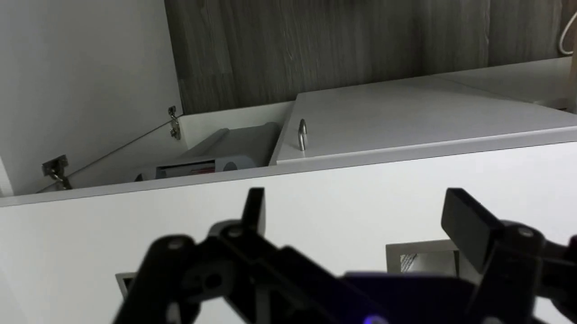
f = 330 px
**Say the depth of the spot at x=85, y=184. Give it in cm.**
68.1 centimetres, roughly.

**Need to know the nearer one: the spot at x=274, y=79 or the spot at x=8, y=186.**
The spot at x=8, y=186 is the nearer one.

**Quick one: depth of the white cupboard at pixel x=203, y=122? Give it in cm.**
Depth: 122.6 centimetres.

